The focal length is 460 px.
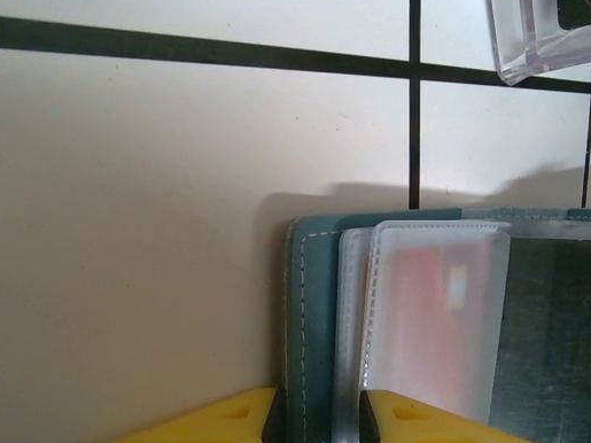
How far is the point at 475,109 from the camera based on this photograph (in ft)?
0.401

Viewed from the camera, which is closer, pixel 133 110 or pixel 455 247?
pixel 133 110

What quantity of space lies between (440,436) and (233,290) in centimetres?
4.3

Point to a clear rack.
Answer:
(582, 17)

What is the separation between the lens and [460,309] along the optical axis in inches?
4.25

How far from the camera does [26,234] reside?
0.065m

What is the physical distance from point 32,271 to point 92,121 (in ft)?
0.077

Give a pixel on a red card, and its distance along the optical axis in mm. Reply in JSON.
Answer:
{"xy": [438, 305], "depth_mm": 104}

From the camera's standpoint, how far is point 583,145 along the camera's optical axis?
0.164 m

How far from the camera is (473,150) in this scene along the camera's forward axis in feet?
0.407

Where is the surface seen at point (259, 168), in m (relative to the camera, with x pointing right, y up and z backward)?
(-0.007, 0.010, -0.086)

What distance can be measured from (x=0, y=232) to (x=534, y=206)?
0.146m

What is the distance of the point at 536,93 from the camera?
140 mm

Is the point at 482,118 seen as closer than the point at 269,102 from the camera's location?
No

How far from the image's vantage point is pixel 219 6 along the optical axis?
0.255 feet

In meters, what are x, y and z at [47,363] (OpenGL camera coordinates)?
(-0.037, -0.021, -0.068)

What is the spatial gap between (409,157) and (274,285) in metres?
0.046

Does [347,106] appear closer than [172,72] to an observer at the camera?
No

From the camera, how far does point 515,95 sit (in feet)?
0.438
